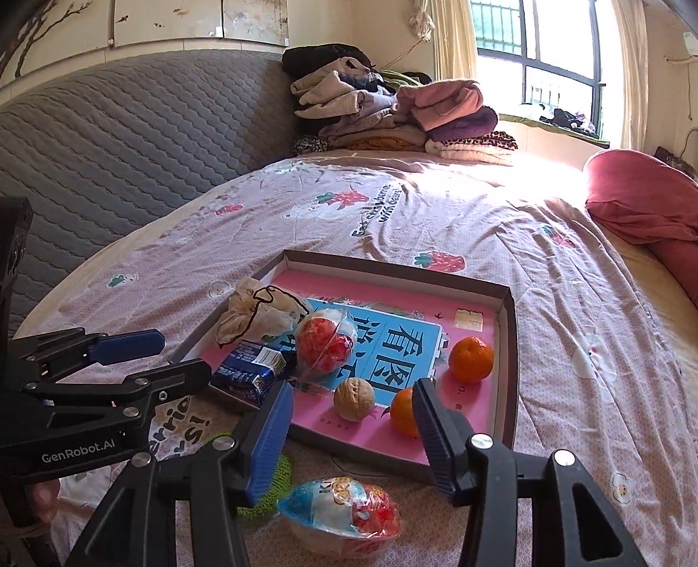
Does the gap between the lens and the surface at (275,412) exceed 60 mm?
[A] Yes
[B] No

[A]

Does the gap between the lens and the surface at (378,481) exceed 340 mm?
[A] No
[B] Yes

[A]

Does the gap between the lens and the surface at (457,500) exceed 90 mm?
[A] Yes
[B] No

[B]

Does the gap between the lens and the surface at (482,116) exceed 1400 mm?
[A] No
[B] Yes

[A]

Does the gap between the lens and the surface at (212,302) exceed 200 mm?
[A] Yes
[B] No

[A]

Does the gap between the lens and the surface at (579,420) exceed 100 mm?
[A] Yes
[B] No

[A]

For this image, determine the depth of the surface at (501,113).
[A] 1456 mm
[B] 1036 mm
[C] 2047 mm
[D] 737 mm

[C]

